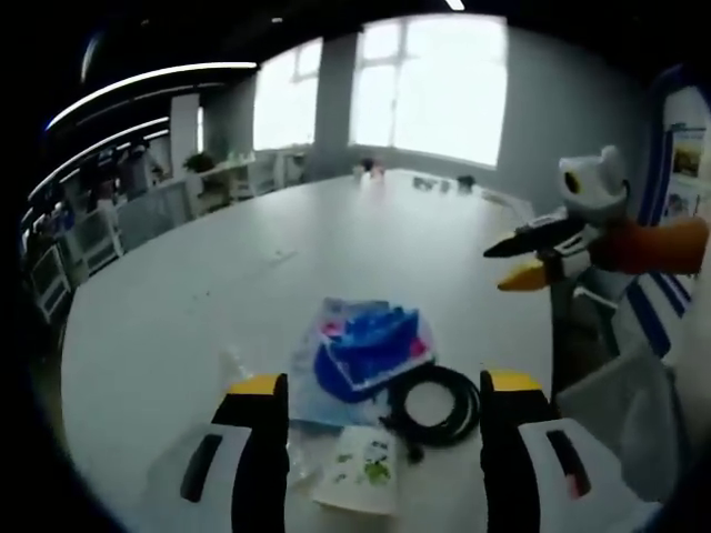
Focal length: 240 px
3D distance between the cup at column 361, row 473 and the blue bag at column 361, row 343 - 0.5 feet
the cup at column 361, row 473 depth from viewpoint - 0.4 feet
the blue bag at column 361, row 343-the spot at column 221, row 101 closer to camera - the blue bag at column 361, row 343
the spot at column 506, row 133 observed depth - 5.4 feet
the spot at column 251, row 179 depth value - 7.5 feet
